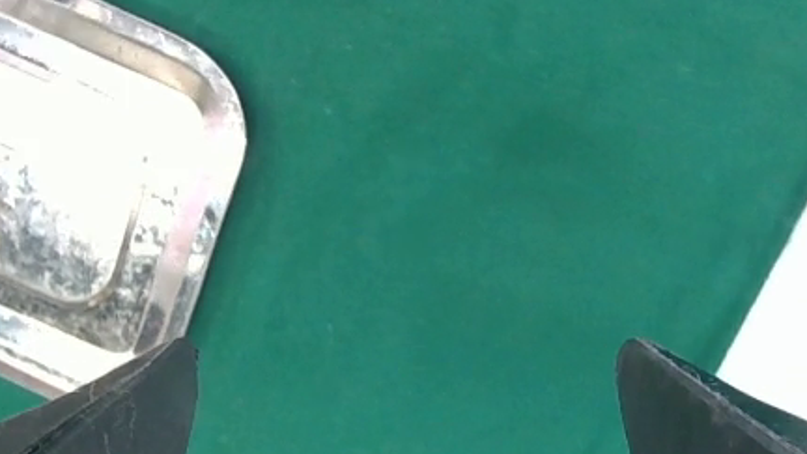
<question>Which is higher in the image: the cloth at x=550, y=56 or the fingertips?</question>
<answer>the cloth at x=550, y=56</answer>
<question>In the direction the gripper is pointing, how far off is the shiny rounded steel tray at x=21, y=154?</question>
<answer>13cm</answer>
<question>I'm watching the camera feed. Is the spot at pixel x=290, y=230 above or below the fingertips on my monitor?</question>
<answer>above</answer>
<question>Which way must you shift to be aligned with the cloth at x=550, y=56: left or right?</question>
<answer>right</answer>
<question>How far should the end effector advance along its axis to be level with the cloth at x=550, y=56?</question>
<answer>13cm</answer>
